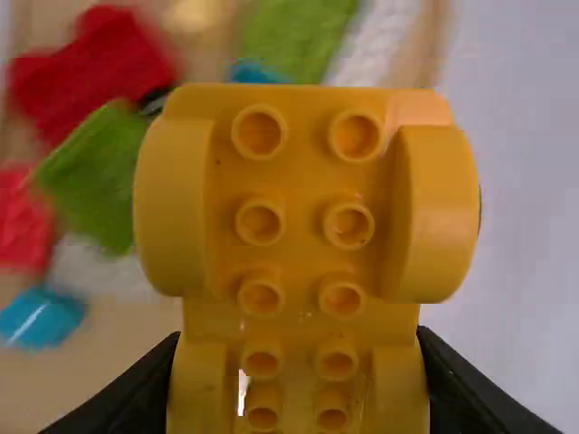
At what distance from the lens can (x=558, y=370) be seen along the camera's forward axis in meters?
0.268

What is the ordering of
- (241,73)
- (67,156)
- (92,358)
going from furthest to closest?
(92,358)
(241,73)
(67,156)

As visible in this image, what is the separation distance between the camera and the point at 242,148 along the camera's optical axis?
0.201ft

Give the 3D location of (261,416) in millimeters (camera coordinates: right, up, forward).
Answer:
(-8, -46, 81)

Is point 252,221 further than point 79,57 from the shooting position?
No

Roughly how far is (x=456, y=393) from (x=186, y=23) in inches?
9.65

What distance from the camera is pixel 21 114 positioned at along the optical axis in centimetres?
22.1

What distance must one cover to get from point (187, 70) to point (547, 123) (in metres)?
0.254

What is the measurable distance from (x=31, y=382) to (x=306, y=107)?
11.04 inches

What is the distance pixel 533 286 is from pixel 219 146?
281mm

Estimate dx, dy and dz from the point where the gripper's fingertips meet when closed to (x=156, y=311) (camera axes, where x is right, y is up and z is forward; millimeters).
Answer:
(-95, -27, 143)

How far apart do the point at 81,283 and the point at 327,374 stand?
8.48 inches

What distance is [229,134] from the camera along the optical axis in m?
0.064

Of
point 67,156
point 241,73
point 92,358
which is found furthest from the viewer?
point 92,358

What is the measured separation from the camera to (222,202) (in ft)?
0.215

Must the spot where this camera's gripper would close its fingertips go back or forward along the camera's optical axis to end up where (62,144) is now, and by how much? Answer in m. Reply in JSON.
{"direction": "forward", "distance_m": 0.090}

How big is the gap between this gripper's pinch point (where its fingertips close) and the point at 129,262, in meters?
0.177

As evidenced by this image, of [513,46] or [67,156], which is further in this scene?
[513,46]

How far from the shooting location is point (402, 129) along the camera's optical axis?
6.3cm

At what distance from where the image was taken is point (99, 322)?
0.235 m

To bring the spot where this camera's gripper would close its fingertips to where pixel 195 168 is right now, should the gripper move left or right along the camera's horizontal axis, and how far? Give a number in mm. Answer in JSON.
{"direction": "left", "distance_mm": 17}

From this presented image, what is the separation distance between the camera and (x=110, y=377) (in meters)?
0.239

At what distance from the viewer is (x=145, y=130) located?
0.188 m

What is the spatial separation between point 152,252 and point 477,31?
274 millimetres

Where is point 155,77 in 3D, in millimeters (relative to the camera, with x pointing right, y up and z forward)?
(-79, 80, 195)

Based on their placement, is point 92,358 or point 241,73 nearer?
point 241,73

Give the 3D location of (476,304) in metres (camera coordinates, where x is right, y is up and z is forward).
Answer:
(0.132, -0.062, 0.259)
